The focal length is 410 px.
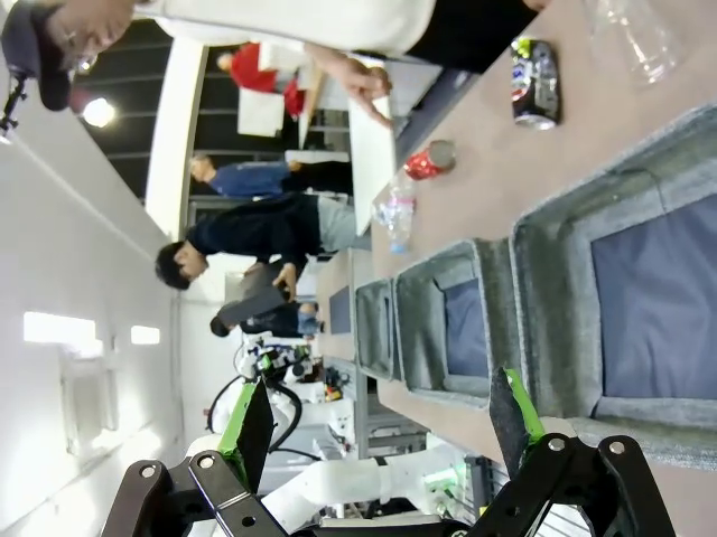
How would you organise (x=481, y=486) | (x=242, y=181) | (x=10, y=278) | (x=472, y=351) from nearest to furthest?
(x=472, y=351) → (x=481, y=486) → (x=10, y=278) → (x=242, y=181)

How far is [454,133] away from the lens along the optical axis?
2.266 feet

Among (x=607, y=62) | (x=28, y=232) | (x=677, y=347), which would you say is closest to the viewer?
(x=677, y=347)

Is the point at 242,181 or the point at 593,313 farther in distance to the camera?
the point at 242,181

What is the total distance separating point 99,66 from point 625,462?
24.837ft

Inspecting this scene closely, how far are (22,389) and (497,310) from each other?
2468mm

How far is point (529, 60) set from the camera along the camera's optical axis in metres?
0.408

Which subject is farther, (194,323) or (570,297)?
(194,323)

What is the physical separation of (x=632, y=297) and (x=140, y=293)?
14.456 ft

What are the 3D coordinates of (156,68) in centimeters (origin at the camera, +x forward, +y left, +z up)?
(543.3, 320.7, 340.9)

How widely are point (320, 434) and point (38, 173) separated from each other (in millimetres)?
2384

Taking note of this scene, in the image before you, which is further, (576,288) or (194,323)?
(194,323)

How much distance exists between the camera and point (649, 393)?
29.4cm

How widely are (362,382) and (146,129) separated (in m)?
5.387

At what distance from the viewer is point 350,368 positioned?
81.99 inches

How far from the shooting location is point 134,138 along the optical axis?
5.249m

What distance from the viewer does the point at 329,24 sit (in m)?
0.585

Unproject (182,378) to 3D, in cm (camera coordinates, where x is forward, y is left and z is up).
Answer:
(513.2, 235.8, -134.2)

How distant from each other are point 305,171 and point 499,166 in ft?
8.769

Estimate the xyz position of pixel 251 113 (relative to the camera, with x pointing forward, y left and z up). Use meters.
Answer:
(5.108, 1.404, 2.255)

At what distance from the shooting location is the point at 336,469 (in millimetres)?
881

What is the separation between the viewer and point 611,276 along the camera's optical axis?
0.350 m

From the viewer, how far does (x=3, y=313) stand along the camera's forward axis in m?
1.600
